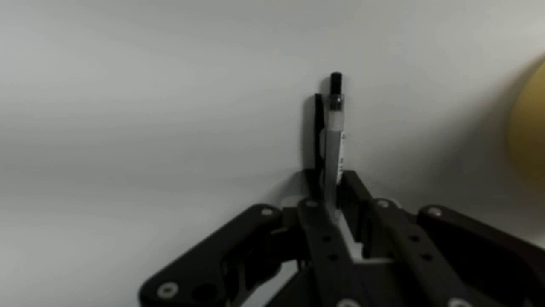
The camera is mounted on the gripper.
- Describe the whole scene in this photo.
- A black robotic gripper reaches in from the bottom of the view, with a slim pen with a dark end between its fingers. The surface behind is smooth and pale grey, with soft shadows. Part of a rounded yellow object shows at the right edge.
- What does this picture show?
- It shows a black gripper at a pen over a plain, pale surface, with part of a yellow object at the right edge.
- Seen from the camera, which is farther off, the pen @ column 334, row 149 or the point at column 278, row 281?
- the point at column 278, row 281
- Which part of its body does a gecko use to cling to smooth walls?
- A gecko clings to smooth walls with its toe pads.
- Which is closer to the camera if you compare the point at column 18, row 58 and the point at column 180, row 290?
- the point at column 180, row 290
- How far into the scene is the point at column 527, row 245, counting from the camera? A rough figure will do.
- 10 cm
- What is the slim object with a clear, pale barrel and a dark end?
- It looks like a pen.
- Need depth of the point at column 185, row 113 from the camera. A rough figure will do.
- 16 cm
